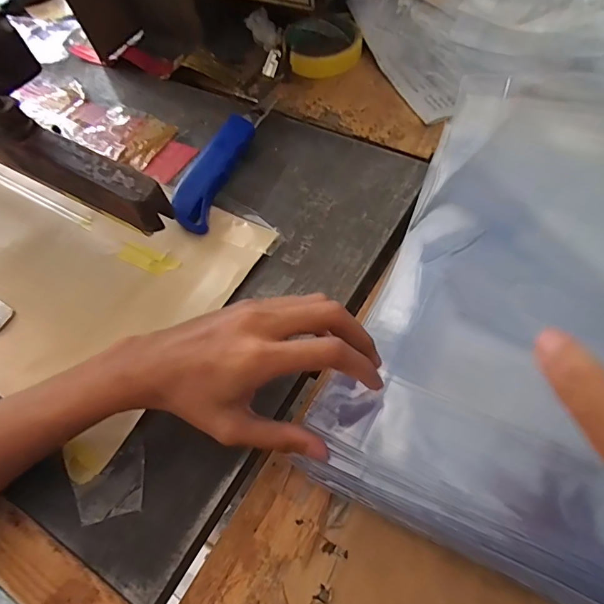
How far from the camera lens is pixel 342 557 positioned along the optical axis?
0.737 ft

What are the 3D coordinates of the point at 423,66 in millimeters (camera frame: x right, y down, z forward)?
(132, -254, 455)

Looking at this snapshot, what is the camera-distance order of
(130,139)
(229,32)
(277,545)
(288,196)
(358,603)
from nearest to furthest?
(358,603), (277,545), (288,196), (130,139), (229,32)

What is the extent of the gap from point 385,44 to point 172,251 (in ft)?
1.103

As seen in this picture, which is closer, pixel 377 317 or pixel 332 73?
pixel 377 317

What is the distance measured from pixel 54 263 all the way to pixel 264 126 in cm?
23.7

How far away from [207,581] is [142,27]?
608mm

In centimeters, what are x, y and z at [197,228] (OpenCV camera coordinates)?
(-8.8, -6.2, 35.9)

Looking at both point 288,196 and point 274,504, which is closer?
point 274,504

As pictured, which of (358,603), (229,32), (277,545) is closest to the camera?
(358,603)

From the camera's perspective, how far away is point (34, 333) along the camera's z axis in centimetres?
32.8

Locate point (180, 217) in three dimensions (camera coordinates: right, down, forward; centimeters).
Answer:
(-10.3, -7.1, 36.0)

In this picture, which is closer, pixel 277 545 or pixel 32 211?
pixel 277 545

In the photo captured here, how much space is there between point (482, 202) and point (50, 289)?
34.7cm

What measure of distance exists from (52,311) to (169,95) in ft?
0.921

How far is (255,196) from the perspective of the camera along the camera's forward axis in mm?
383

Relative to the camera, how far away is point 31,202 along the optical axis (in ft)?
1.306

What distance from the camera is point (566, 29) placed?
34.4 centimetres

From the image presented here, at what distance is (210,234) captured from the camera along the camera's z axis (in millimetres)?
360

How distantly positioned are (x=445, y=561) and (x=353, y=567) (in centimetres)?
5.1

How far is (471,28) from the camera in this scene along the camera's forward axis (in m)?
0.376

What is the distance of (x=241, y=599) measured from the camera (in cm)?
22.7

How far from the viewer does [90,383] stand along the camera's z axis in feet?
0.771
